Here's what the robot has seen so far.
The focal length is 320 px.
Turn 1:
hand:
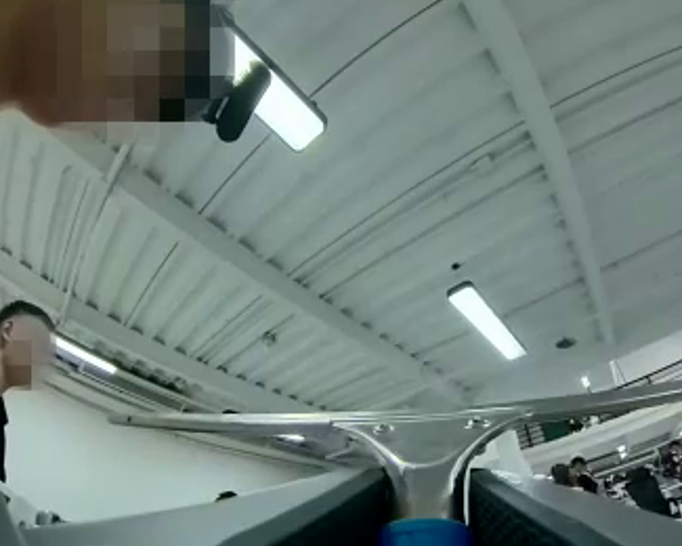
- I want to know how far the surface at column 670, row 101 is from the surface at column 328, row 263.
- 2.45 m or so.
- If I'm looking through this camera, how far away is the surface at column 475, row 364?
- That's 3.24 m.
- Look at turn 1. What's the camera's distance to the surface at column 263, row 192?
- 1.95 m.
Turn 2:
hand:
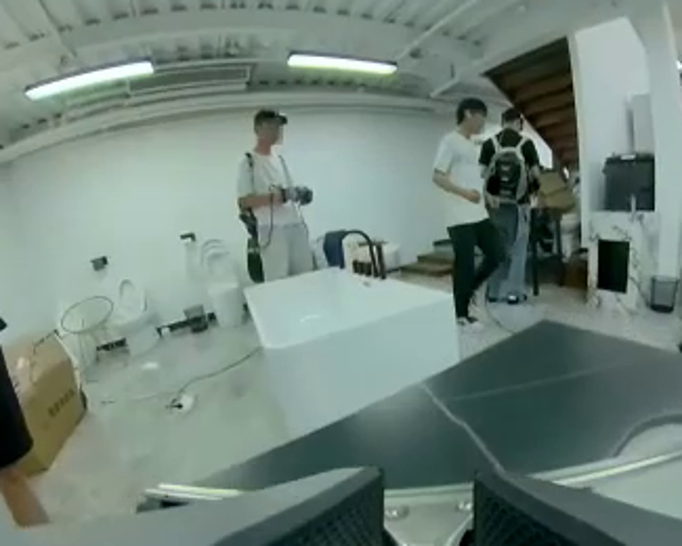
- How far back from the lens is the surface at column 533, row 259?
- Maybe 2.70 m.
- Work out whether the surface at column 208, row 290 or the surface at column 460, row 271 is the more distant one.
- The surface at column 208, row 290 is deeper.
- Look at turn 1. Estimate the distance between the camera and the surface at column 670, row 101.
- The surface at column 670, row 101 sits about 1.11 m away.
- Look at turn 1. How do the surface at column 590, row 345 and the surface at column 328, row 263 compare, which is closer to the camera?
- The surface at column 328, row 263, by the look of it.
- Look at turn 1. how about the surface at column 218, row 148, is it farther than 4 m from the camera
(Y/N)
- N
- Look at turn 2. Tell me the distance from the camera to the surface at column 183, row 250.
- It's 4.30 m away.
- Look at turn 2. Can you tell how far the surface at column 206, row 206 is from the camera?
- About 4.31 m from the camera.
